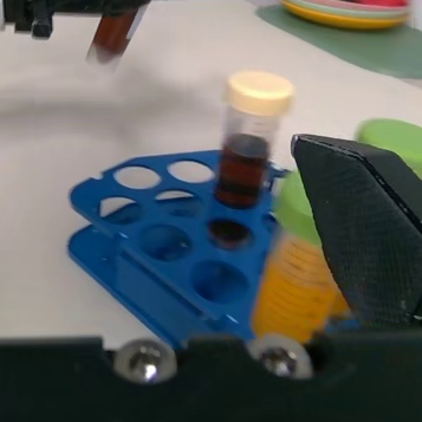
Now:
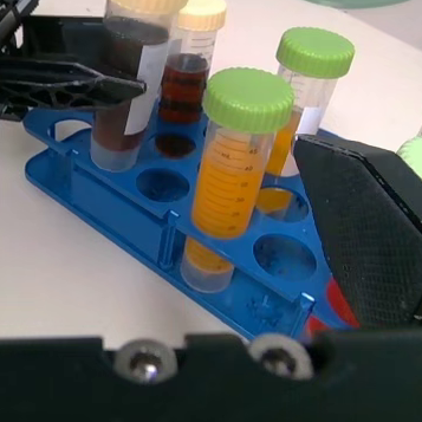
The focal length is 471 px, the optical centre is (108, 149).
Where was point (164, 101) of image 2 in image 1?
[221, 183]
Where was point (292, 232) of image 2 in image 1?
hidden
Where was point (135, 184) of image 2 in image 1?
[186, 278]
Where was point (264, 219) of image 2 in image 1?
hidden
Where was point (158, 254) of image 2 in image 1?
hidden
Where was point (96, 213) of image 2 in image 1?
[141, 302]
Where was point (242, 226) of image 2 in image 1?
hidden
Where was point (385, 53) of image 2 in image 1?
out of view
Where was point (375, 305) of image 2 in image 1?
on the gripper
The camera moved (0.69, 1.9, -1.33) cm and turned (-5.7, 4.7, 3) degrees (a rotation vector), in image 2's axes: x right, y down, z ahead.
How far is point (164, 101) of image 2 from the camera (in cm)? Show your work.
Match in image 1: (221, 183)
Lens distortion: small
Corrected for the turn = (221, 183) rotated by (5.7, -4.7, -3) degrees = (181, 131)
Disparity in y = 131 - 101 = 30 px
Pixels from centre = 131 - 149 = -18 px
Depth = (focal length * move down - pixels from centre * move ahead) / disparity = (471 * 1.9 - (-18) * (-1.33)) / 30 = (894.9 - 23.94) / 30 = 870.96 / 30 = 29.0 cm
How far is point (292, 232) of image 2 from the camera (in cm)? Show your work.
Match in image 1: hidden, so can't triangulate
Estimated depth ~ 22.2 cm
